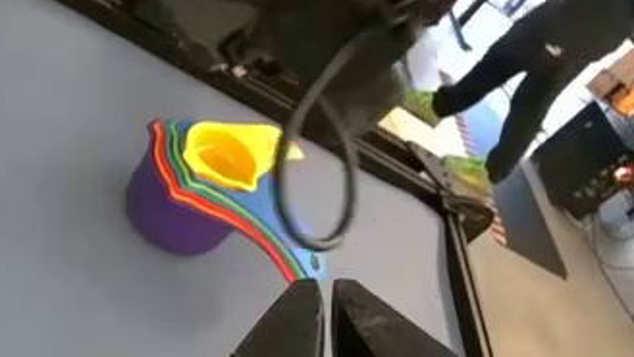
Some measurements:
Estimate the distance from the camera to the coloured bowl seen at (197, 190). roughly 38.6 cm
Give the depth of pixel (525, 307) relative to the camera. roughly 250.6 cm
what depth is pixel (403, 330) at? roughly 8.5 cm
